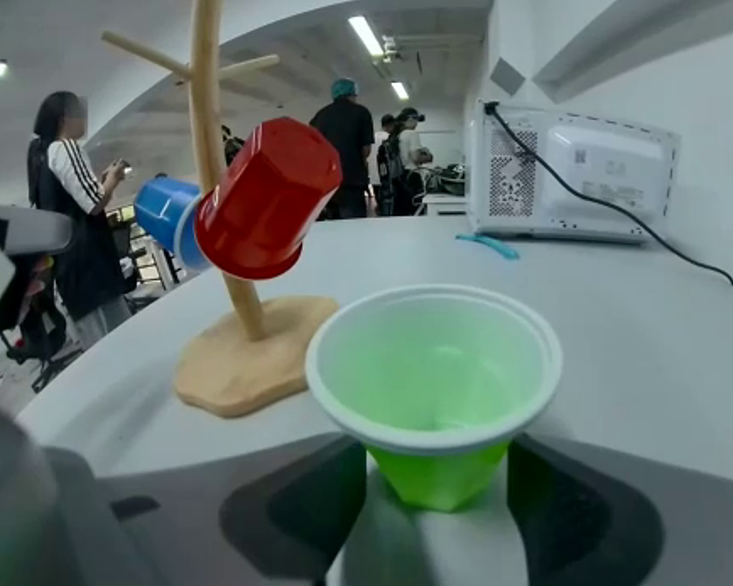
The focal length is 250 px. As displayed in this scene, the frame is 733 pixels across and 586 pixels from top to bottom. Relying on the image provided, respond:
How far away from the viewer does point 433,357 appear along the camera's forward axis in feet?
0.319

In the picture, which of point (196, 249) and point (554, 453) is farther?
point (196, 249)

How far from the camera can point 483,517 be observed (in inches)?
2.97

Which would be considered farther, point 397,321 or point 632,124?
point 632,124

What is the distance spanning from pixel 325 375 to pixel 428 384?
0.156 ft

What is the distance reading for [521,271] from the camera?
29.9 centimetres

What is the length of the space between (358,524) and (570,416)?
125 mm

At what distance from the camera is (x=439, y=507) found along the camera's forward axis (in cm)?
8.1

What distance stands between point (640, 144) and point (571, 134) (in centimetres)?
15.0

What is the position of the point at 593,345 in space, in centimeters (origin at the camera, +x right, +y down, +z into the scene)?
(17.8, 4.2, 14.8)

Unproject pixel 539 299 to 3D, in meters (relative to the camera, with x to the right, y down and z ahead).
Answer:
(0.180, 0.006, 0.226)

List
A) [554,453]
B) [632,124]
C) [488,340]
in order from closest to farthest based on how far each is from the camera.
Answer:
[554,453] < [488,340] < [632,124]

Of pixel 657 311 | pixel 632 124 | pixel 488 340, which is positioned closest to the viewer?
pixel 488 340

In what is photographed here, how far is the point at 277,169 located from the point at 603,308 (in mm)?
299

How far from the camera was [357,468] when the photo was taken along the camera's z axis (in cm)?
8.5

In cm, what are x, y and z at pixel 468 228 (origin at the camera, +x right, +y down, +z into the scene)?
(23.5, -15.5, 55.6)

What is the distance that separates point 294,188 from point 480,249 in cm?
37.6

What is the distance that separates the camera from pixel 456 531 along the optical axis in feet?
0.243

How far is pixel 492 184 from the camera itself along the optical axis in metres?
0.394

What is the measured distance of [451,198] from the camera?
1.320m

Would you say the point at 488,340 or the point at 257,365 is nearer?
the point at 488,340

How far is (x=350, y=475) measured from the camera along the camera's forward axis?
0.081m

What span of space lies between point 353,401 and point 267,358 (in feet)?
0.411
